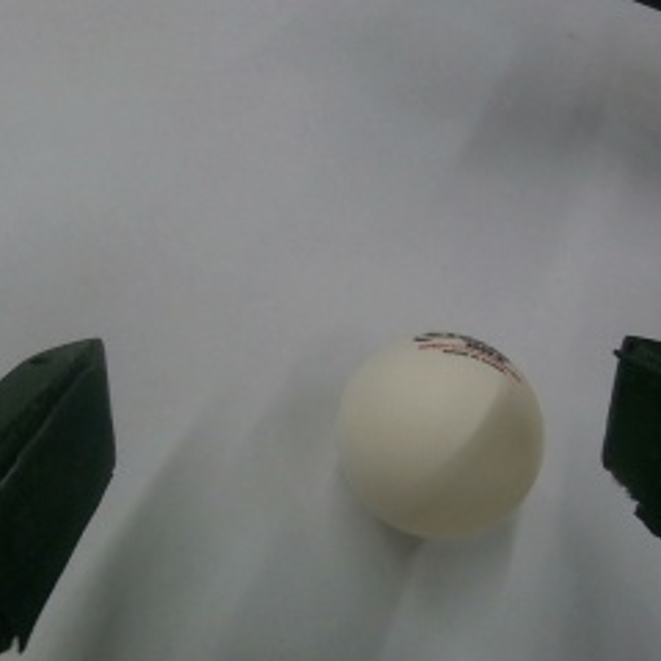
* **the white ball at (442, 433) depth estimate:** 11 centimeters
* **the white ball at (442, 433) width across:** 4 centimeters
